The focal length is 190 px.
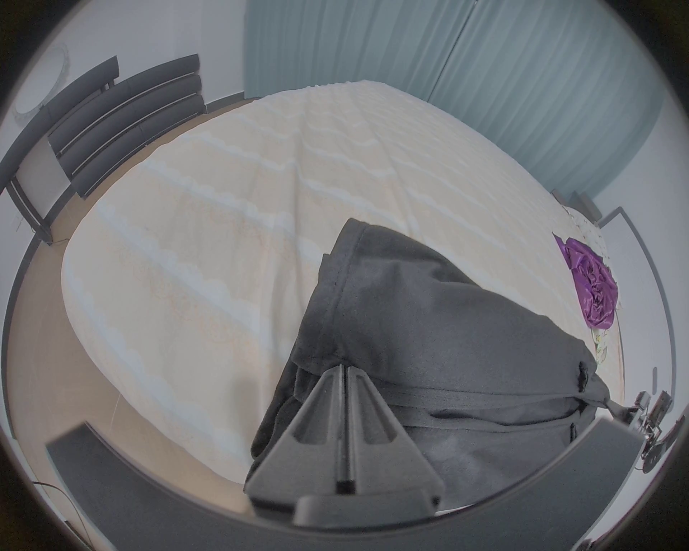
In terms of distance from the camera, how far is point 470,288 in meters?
0.137

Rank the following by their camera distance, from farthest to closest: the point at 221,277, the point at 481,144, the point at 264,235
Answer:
1. the point at 481,144
2. the point at 264,235
3. the point at 221,277

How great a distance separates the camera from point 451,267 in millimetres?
148

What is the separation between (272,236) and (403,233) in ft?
0.403

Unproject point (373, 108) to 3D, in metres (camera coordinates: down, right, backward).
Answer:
(-0.442, 0.080, -0.385)

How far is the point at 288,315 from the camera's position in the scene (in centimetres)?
11.8

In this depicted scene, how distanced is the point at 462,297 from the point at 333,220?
126 mm

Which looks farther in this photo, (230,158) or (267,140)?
(267,140)

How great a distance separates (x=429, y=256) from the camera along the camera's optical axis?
0.146m

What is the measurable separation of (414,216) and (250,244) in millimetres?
167

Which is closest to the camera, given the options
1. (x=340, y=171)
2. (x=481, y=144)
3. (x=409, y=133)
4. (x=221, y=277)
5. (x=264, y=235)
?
(x=221, y=277)

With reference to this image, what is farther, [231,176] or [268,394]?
[231,176]

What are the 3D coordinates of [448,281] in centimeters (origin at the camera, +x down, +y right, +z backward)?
(0.5, 8.7, -14.1)

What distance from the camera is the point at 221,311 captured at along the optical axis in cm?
10.8

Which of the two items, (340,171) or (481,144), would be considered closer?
(340,171)

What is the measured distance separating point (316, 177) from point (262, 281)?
13.0 cm

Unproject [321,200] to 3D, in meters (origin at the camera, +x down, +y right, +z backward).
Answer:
(-0.073, -0.021, -0.173)

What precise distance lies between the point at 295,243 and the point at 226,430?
5.42 inches

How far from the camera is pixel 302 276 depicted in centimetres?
13.2

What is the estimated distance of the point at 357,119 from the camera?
0.304 m

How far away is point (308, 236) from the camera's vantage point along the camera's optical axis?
150 mm

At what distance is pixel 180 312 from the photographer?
0.100 metres

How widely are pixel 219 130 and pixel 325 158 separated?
0.173m
